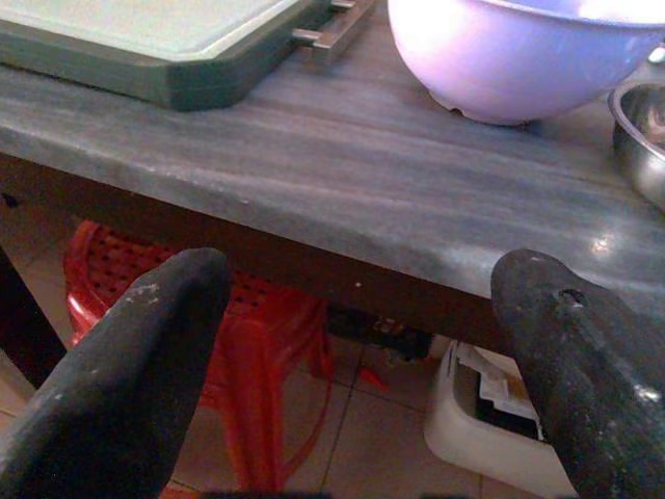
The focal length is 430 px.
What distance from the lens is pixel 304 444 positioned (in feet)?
2.464

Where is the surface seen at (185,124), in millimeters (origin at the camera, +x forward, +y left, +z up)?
(201, 72, 59)

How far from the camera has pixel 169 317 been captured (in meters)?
0.068

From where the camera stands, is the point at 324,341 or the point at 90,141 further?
the point at 324,341

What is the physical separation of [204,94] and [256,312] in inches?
10.59

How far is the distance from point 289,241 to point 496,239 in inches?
3.39

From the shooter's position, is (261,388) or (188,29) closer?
(188,29)

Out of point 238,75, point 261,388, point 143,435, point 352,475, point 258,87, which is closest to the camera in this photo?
point 143,435

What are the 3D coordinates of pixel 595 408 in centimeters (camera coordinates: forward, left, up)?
(6.5, -4.0, -2.5)

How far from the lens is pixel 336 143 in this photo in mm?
206

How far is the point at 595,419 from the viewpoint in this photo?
0.065 meters

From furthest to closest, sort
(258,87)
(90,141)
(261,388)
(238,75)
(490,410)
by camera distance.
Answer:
1. (490,410)
2. (261,388)
3. (258,87)
4. (238,75)
5. (90,141)

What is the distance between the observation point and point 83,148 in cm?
18.2

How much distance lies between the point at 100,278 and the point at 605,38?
48.1 cm

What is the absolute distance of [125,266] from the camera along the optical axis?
1.548 feet

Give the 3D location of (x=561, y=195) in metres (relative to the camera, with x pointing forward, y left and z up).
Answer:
(0.200, -0.107, 0.025)

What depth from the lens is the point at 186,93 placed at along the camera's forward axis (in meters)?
0.202

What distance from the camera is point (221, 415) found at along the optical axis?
521mm

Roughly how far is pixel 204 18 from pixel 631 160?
237mm

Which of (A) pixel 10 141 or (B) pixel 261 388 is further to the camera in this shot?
(B) pixel 261 388

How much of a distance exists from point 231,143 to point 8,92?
111 mm

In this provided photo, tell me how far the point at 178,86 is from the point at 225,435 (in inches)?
19.23

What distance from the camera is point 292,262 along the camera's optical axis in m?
0.193
